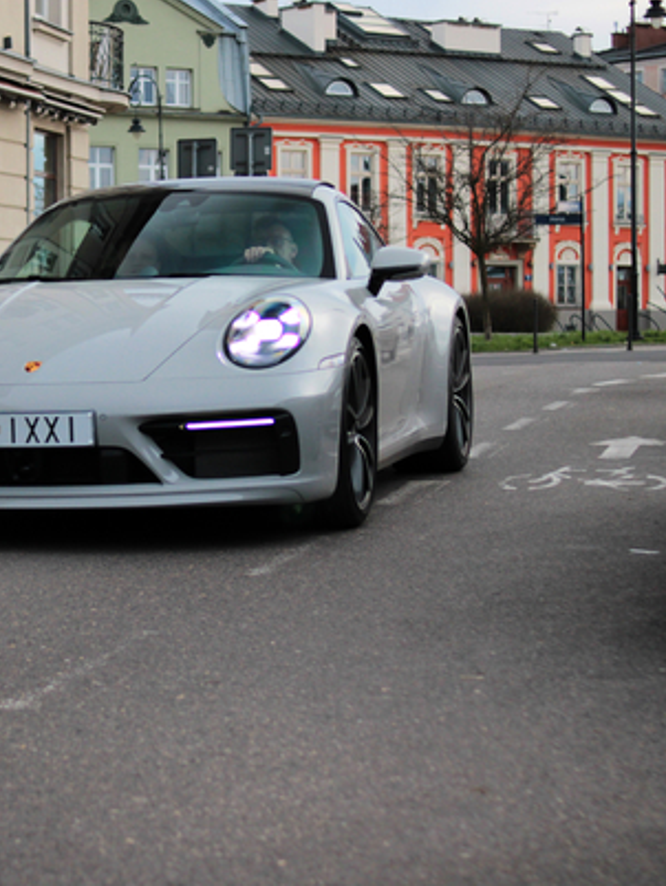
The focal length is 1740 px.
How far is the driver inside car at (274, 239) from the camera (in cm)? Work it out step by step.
Edges: (244, 251), (298, 251)
True size ~ 22.0 cm
Size in pixels = 298 - 244 = 54 px
Depth = focal length * true size / size in pixels = 1740 * 22.0 / 54 = 708.9 cm
